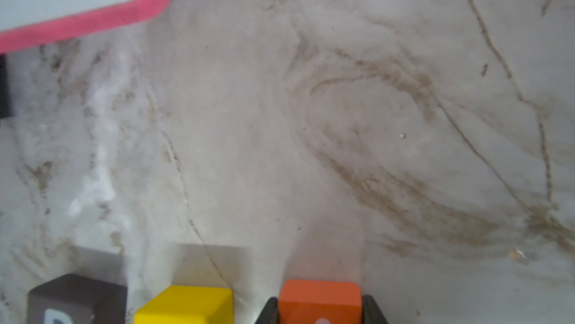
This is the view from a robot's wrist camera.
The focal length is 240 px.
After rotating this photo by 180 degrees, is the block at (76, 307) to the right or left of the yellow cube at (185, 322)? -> right
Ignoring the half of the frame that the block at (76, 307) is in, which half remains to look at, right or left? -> right
